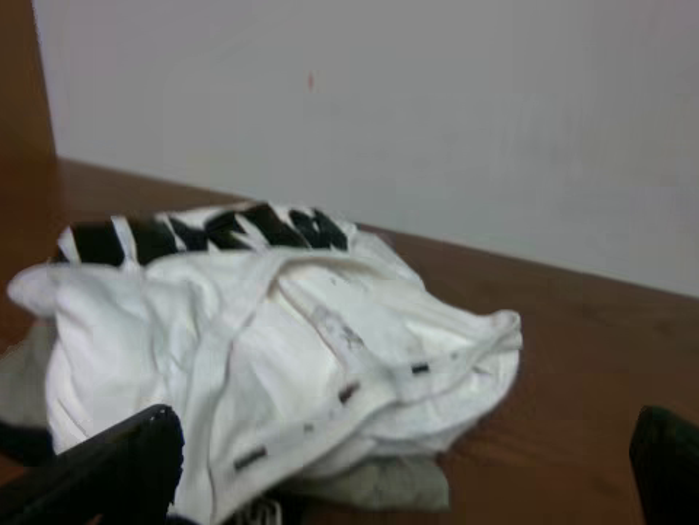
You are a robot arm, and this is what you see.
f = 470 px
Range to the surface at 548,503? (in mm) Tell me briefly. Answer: The camera is separated from the surface at 548,503 by 288 millimeters.
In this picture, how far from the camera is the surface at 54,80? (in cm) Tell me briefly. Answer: Seen from the camera, the surface at 54,80 lies at a depth of 66.9 centimeters.
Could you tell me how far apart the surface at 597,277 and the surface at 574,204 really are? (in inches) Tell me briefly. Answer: Between the surface at 597,277 and the surface at 574,204, the distance is 4.1 inches.
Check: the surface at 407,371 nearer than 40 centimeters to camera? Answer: Yep.
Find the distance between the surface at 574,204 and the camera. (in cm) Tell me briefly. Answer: The camera is separated from the surface at 574,204 by 56.8 centimeters.
